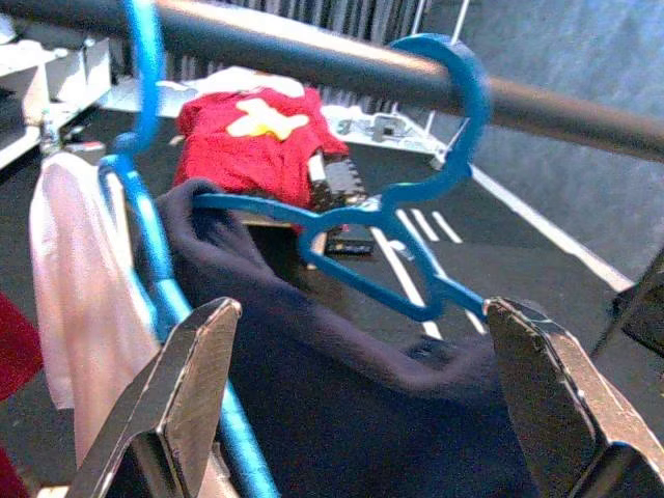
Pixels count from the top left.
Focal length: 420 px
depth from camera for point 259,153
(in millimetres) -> Approx. 1287mm
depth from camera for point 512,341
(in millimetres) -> Approx. 95mm
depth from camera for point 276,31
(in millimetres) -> Approx. 131mm
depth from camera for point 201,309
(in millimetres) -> Approx. 100mm
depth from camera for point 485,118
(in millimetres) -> Approx. 153mm
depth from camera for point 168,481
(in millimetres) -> Approx. 73mm
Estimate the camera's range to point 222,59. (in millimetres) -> Approx. 136mm
